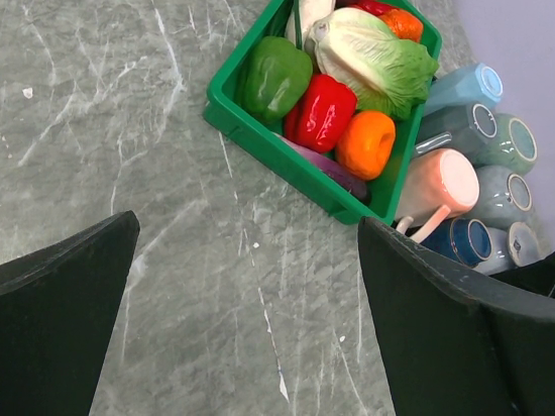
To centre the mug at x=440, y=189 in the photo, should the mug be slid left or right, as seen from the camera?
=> Left
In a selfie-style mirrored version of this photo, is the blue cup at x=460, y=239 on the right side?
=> No
